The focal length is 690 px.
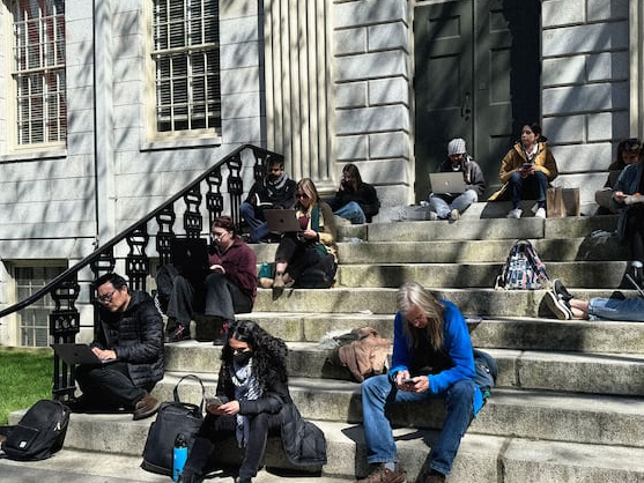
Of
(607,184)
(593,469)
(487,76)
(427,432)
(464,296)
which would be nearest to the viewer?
(593,469)

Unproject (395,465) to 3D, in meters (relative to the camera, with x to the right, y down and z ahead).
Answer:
(0.48, 1.46, 4.44)

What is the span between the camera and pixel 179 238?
735 cm

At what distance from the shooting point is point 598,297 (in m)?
6.06

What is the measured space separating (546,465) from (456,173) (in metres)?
4.64

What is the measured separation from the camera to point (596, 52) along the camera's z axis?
28.1 feet

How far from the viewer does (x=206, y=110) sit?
11117 millimetres

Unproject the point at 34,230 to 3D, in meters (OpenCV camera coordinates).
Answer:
(-4.82, -0.18, 12.00)

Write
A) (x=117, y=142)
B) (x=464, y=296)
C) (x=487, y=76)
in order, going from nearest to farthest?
(x=464, y=296), (x=487, y=76), (x=117, y=142)

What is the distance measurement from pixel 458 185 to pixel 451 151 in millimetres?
657

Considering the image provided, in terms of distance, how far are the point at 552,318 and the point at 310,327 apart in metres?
2.20

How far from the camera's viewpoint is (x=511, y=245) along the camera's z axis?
7.15m

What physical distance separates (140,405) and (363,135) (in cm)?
543

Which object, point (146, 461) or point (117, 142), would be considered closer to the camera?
point (146, 461)

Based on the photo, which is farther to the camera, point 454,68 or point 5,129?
point 5,129

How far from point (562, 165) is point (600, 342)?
3885 millimetres

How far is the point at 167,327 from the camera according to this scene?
6.94 m

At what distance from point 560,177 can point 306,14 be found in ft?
13.9

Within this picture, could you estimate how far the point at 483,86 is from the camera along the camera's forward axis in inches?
379

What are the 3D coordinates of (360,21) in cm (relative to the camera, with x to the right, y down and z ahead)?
(54, -309, 983)

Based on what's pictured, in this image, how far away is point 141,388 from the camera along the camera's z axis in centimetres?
576

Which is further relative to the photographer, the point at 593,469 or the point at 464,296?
the point at 464,296

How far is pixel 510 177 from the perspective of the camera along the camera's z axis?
26.5 feet
